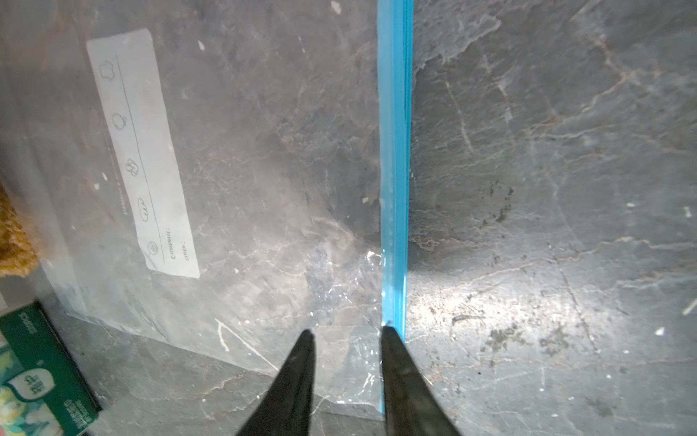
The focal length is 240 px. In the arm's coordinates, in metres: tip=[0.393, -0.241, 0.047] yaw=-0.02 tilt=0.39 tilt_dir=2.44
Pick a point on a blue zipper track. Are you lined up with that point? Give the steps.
Blue zipper track: at (400, 84)
Going straight down, the gripper lands at: (366, 300)
Gap right in the image ~ 0.013 m
Gap up in the image ~ 0.093 m
Image right, in the arm's axes = (cos(yaw), sin(yaw)) = (cos(-0.02), sin(-0.02)) = (1.000, -0.020)
Image up, in the arm's axes = (-sin(yaw), cos(yaw)) = (0.020, 1.000)
Move = gap right * image right + gap up * image up = 0.013 * (1.000, -0.020) + 0.093 * (0.020, 1.000) = (0.015, 0.093) m
Target = tip + move = (0.393, -0.241) + (0.015, 0.093) = (0.408, -0.148) m
Distance to move = sqrt(0.015**2 + 0.093**2) = 0.094 m
Lined up (within 0.02 m)? 0.094 >= 0.02, so no
